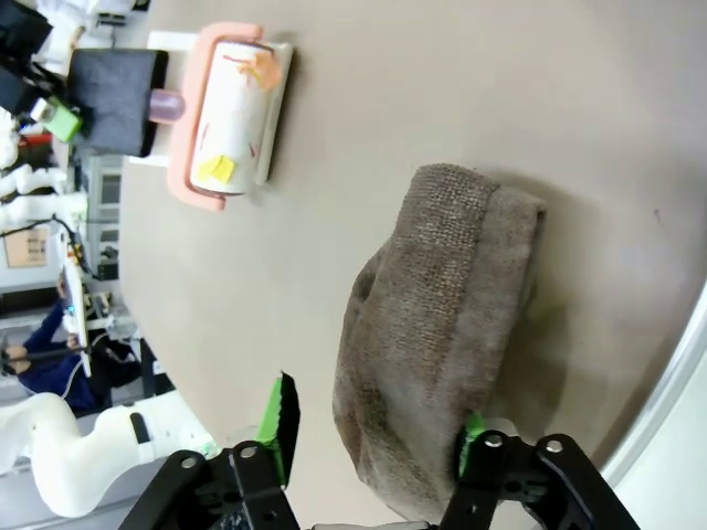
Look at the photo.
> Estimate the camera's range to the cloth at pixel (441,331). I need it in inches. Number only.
4.6
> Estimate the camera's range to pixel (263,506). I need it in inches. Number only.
3.1
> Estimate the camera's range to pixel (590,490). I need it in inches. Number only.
2.8
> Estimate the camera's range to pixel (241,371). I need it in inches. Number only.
14.5
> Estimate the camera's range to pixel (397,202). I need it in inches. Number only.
8.7
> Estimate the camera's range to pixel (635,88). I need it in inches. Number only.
4.9
